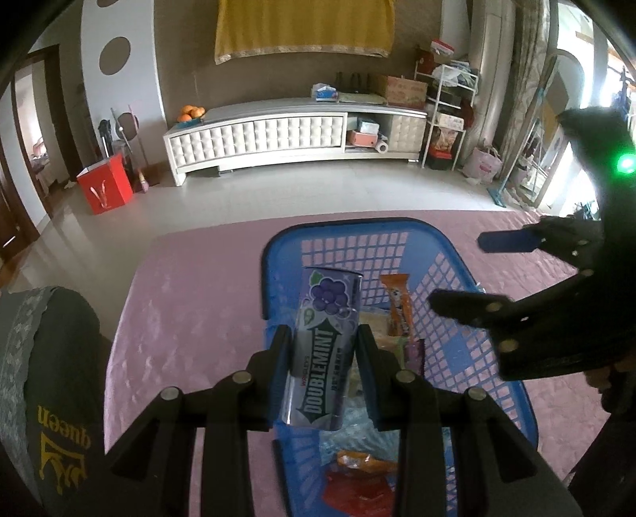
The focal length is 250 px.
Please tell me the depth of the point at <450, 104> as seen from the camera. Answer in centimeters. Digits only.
114.5
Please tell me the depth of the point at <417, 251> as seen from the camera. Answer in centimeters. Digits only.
23.6
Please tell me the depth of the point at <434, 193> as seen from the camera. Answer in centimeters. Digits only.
130.8
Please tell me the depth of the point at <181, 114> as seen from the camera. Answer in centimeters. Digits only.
106.1
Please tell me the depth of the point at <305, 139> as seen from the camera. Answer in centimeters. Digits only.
129.8
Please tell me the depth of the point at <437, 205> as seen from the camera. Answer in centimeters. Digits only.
123.4
